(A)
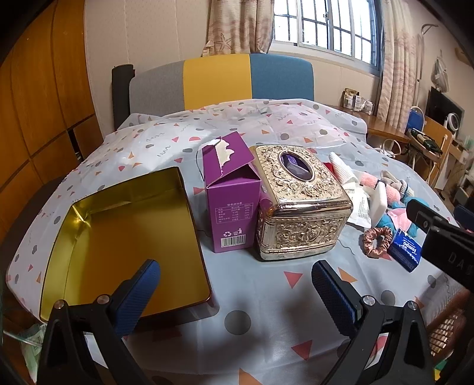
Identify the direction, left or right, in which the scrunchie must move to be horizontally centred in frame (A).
left
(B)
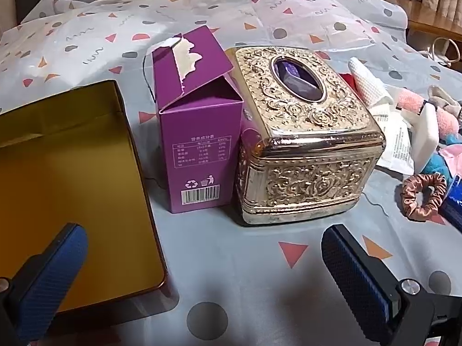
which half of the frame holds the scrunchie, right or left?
right
